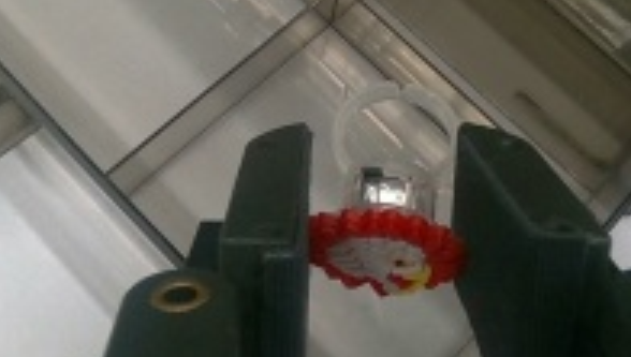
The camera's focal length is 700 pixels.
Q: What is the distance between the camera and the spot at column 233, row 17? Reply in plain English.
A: The distance from the camera to the spot at column 233, row 17 is 0.17 meters.
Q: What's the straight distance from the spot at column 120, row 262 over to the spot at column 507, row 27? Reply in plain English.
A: The actual distance between the spot at column 120, row 262 and the spot at column 507, row 27 is close to 0.11 meters.
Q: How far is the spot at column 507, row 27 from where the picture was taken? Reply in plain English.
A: The camera depth at the spot at column 507, row 27 is 0.17 meters.
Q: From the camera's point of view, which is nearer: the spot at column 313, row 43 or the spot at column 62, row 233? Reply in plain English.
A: The nearer to the camera, of the spot at column 313, row 43 and the spot at column 62, row 233, is the spot at column 62, row 233.
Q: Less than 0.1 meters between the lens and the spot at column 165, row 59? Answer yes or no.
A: no
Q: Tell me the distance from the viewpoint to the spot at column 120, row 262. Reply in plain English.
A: The camera is separated from the spot at column 120, row 262 by 0.14 meters.
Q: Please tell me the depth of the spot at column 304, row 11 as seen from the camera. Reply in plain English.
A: Looking through the camera, the spot at column 304, row 11 is about 0.17 meters away.
